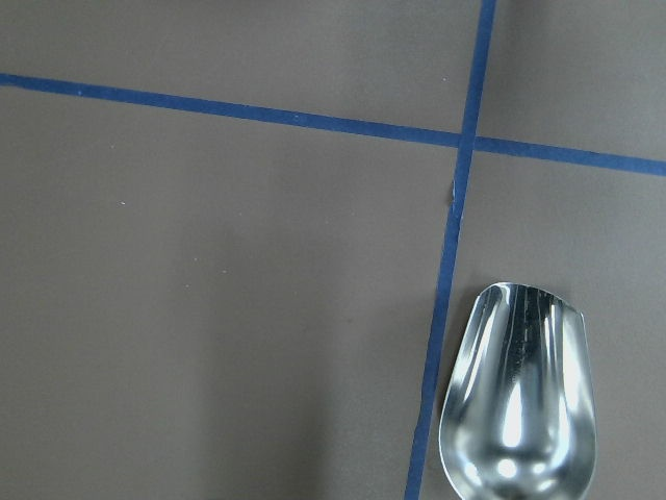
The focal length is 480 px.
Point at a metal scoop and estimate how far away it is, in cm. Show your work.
Pixel: (520, 406)
Edge pixels: (446, 391), (592, 391)
Size in pixels = 592 − 446 = 146 px
Physical size ≈ 9.4 cm
Depth = focal length × physical size ÷ size in pixels = 480 × 9.4 ÷ 146 = 30.9 cm
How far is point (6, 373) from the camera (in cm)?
35.9
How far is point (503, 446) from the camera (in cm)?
31.6
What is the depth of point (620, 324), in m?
0.335
